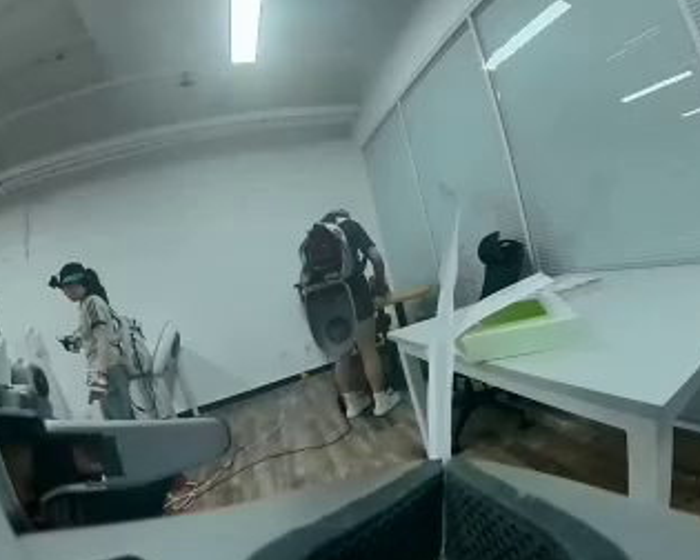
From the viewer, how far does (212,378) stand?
3.470 metres

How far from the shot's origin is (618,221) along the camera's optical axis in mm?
1110

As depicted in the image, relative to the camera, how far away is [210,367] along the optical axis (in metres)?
3.473

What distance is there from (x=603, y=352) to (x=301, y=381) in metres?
3.429

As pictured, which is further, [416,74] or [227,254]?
[227,254]

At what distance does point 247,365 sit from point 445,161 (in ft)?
9.107

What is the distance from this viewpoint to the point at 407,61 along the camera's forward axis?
2.388 m

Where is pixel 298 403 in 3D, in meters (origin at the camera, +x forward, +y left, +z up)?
(2.948, 0.482, -1.084)

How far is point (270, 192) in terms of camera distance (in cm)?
364.7

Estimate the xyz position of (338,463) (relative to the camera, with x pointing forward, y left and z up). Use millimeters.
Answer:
(1739, 98, -1004)

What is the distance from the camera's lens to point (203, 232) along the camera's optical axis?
3.512m

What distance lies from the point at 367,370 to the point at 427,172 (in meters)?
1.556

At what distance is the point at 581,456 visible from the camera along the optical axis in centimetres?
109.0

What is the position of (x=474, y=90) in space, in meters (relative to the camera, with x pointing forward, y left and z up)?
(1.797, -0.697, 1.174)

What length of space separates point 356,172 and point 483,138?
6.991ft

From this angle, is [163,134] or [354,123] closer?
[163,134]

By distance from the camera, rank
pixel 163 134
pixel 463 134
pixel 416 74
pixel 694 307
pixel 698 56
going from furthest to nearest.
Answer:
pixel 163 134 → pixel 416 74 → pixel 463 134 → pixel 698 56 → pixel 694 307

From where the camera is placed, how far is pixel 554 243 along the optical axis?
148.9 cm

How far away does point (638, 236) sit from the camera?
3.382 ft

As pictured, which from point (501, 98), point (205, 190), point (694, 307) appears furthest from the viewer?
point (205, 190)

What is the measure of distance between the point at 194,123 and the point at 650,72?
345.4 cm

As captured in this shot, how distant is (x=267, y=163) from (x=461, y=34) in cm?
244.1

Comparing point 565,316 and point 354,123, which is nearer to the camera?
point 565,316
